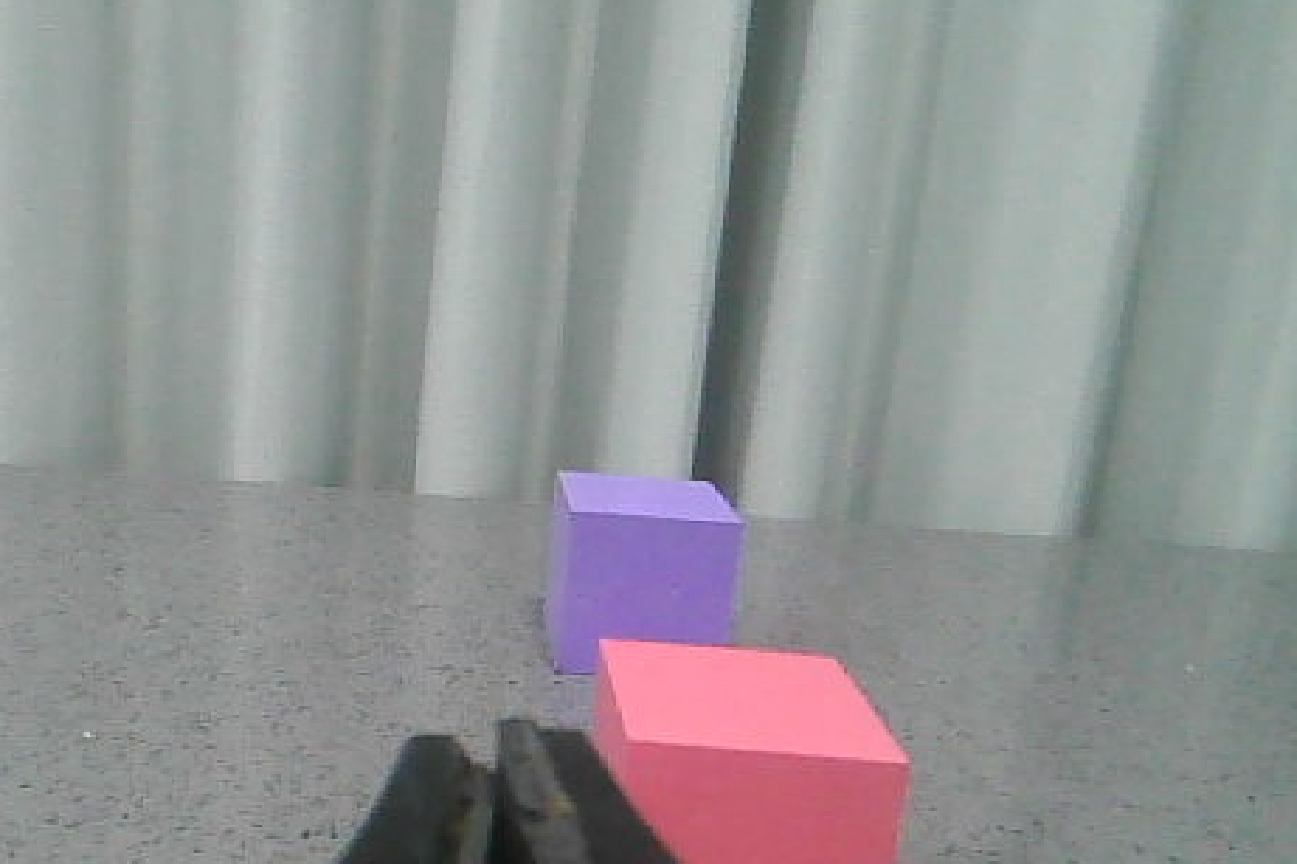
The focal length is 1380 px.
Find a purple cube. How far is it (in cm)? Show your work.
Position in the image: (645, 550)
Edges: (548, 570), (736, 582)
Span in the image = √((736 − 548)² + (582 − 570)²) = 188 px
Actual span ≈ 6.6 cm
Distance = focal length × actual span ÷ span in the image = 1380 × 6.6 ÷ 188 = 48.4 cm
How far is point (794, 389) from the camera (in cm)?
72.6
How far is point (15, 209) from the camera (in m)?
0.683
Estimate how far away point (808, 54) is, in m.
0.689
